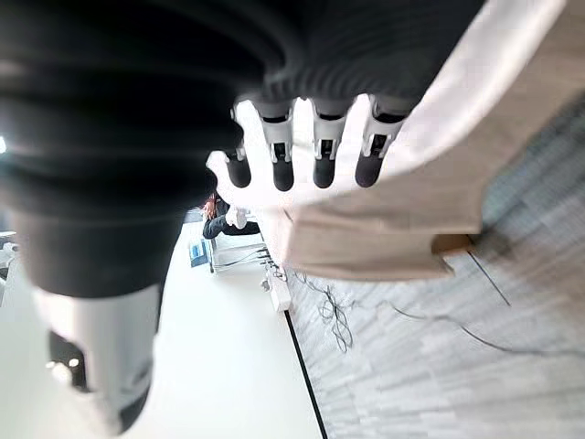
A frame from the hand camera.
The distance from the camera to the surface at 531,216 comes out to 61.4 cm.
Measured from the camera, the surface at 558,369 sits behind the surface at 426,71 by 53.4 cm.
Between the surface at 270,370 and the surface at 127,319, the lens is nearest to the surface at 127,319.
